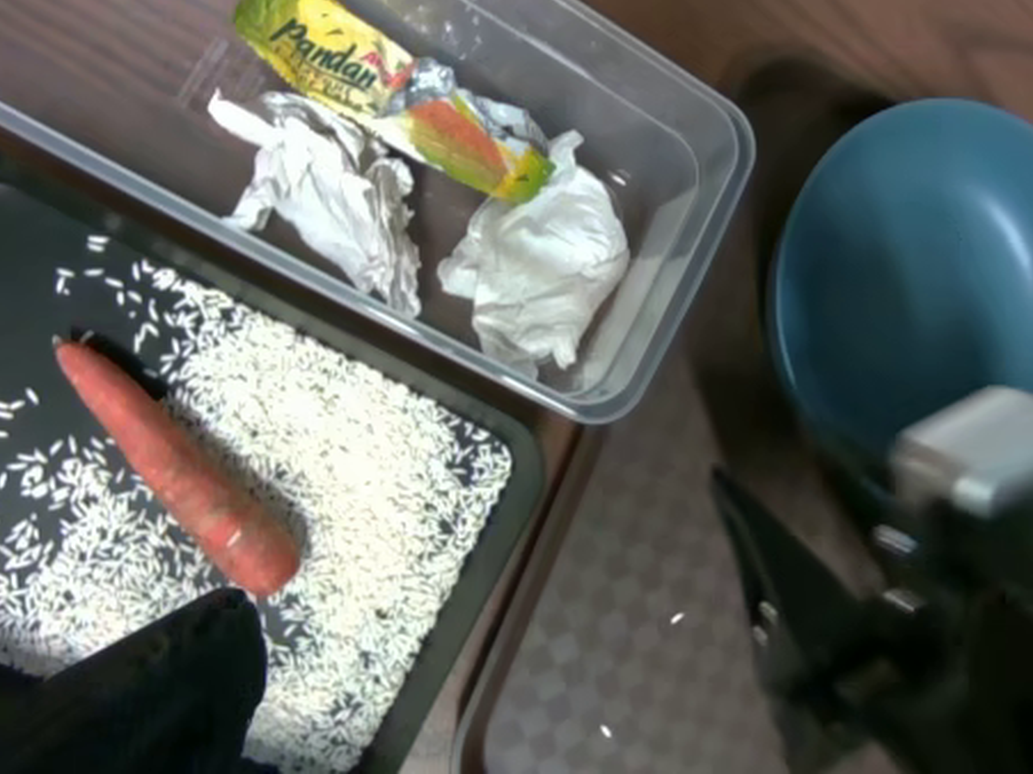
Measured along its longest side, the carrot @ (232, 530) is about 13 cm.
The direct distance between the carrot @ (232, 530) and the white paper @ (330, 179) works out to 14 cm.
